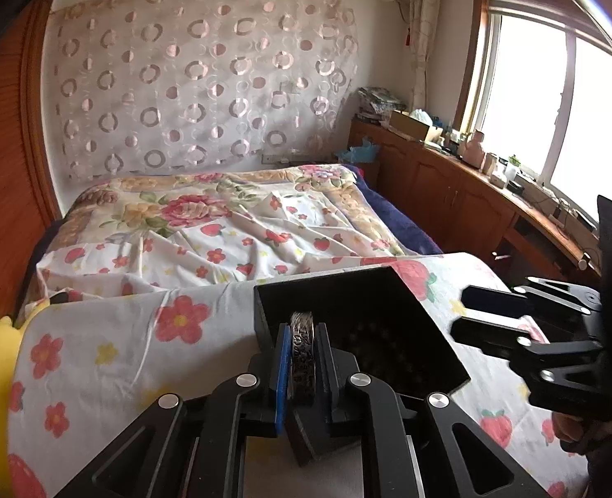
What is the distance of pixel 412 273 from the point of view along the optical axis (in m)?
0.31

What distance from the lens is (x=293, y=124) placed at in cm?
179.6

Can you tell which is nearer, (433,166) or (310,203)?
(310,203)

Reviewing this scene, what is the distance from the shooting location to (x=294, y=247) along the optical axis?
0.75 metres

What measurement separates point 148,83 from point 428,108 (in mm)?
2080

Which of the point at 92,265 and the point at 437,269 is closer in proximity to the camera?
the point at 437,269

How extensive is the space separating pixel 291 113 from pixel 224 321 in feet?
6.16

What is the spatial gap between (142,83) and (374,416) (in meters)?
1.94

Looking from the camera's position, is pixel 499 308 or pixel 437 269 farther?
pixel 437 269

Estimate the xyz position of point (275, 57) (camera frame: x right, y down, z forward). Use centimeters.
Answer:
(-20.6, -136.9, 142.5)

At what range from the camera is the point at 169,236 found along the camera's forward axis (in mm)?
719

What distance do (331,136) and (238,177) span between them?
1158 mm

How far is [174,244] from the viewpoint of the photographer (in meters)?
0.67

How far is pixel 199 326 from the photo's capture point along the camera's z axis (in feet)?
0.69

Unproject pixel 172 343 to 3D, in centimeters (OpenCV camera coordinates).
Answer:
(-11.8, 8.1, 19.1)

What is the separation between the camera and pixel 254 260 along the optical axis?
68.9 centimetres

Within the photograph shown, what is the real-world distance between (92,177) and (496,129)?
2974 mm

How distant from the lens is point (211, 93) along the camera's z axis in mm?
1429

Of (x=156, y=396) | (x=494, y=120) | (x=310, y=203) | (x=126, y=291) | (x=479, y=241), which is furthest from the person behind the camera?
(x=494, y=120)

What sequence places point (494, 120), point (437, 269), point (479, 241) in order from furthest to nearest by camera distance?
point (494, 120)
point (479, 241)
point (437, 269)

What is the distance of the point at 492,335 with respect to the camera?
0.360 feet

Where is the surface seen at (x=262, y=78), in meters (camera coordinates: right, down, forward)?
(-0.301, -1.224, 1.500)

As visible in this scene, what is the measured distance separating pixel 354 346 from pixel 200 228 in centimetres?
70.9
